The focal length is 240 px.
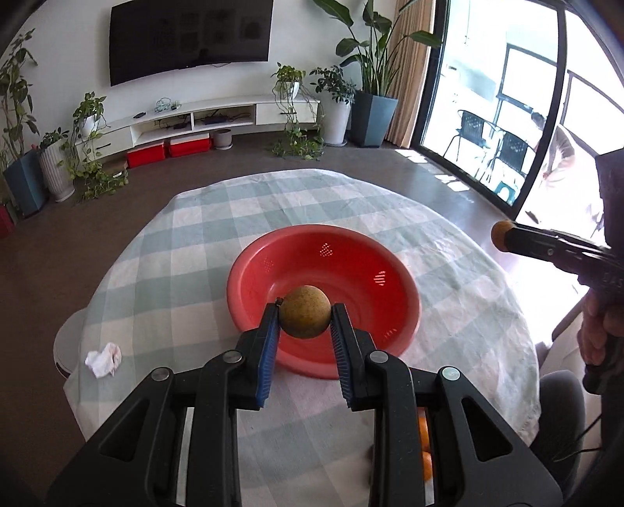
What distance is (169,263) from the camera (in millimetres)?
306

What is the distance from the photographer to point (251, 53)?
1451 millimetres

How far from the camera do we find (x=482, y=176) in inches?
73.90

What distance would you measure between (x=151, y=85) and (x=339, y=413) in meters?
2.28

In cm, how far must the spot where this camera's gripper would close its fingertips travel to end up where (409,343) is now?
12.1

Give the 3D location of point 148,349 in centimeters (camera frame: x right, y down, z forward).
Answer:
(-17.4, 11.0, 21.0)

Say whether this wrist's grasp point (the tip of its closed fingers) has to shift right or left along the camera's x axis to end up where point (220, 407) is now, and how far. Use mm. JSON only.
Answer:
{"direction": "left", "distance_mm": 23}

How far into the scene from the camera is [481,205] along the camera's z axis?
1.61m

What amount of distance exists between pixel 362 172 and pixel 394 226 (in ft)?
4.68

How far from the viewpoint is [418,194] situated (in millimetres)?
1567

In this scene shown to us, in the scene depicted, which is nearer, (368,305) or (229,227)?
(368,305)

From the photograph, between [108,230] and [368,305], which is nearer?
[368,305]

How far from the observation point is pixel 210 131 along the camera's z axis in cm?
173.5

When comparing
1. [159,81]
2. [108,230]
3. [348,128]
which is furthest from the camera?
[348,128]

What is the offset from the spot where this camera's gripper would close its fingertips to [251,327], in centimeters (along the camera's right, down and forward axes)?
(-4.4, 3.0, 6.2)

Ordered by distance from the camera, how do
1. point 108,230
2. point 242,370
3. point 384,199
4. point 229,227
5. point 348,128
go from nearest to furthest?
point 242,370
point 229,227
point 384,199
point 108,230
point 348,128

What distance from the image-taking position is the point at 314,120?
181.6 centimetres

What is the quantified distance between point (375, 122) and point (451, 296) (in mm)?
2101

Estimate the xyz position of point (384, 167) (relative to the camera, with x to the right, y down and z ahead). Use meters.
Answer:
(0.658, -0.674, 1.826)

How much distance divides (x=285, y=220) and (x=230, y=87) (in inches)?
75.71

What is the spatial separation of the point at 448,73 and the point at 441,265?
2.81 m

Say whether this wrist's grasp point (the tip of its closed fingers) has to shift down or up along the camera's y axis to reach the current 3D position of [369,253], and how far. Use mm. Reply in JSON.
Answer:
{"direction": "up", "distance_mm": 30}

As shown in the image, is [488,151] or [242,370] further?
[488,151]

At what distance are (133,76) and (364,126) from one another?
6.884 ft

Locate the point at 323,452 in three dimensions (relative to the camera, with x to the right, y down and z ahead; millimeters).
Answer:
(17, 186, 162)

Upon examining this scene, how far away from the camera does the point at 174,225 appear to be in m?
0.37

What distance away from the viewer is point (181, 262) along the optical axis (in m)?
0.31
